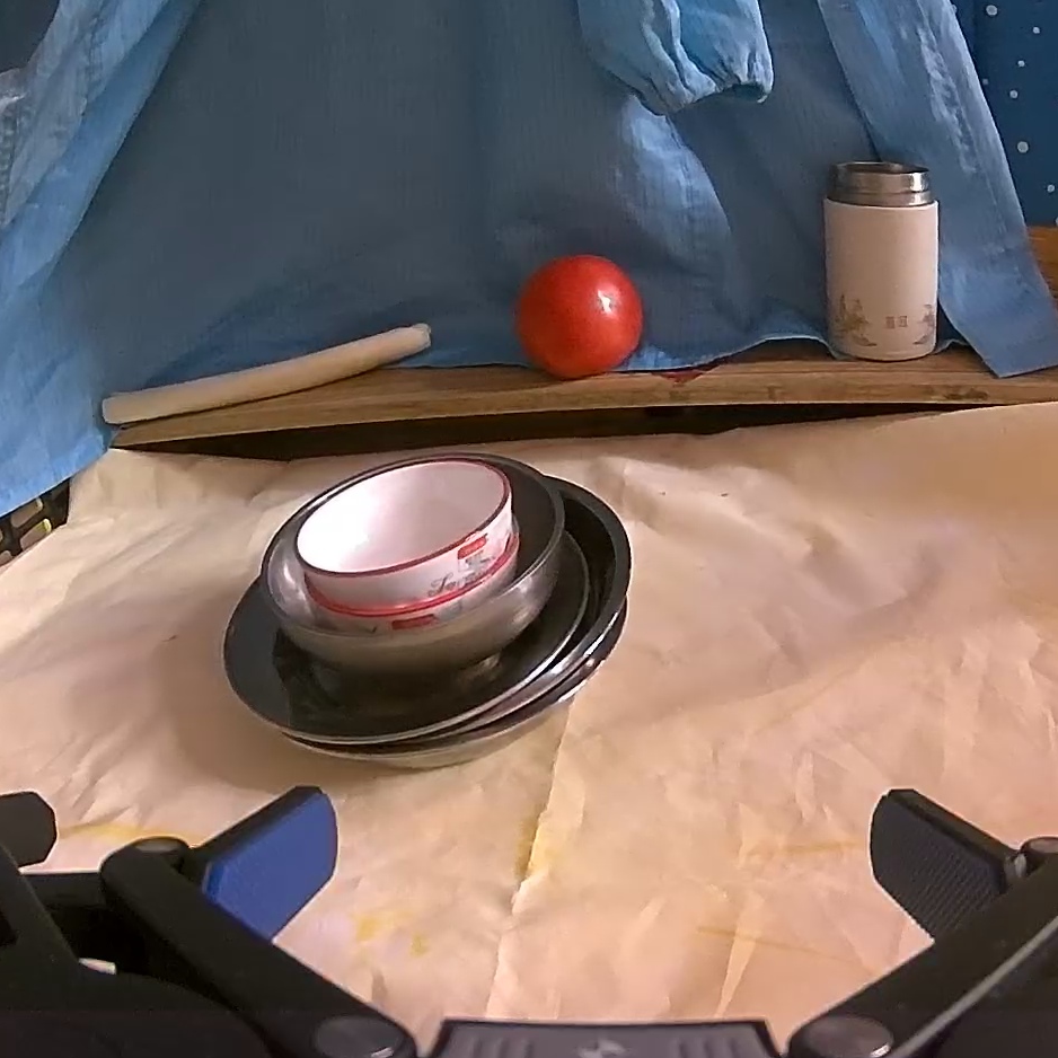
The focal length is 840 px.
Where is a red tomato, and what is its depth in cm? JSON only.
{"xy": [580, 314], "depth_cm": 41.7}
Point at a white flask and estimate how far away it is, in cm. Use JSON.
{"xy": [879, 263], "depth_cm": 39.6}
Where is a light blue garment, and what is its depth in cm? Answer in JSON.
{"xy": [369, 94], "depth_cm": 41.5}
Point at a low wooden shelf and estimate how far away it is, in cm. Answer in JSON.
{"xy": [707, 387], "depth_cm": 42.2}
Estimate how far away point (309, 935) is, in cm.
22.8
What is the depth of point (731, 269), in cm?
45.4
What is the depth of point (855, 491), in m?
0.424
